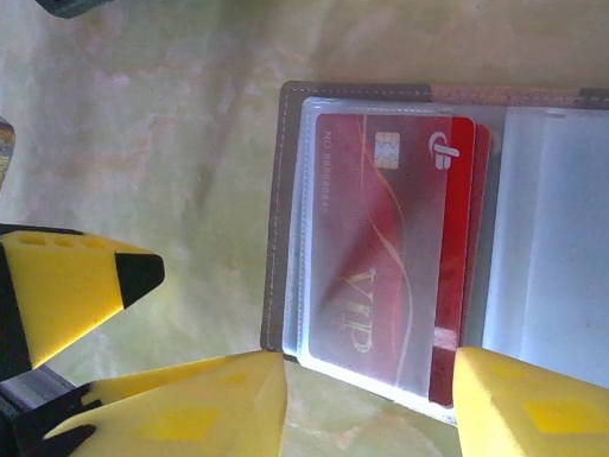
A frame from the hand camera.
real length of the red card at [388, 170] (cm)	8.5
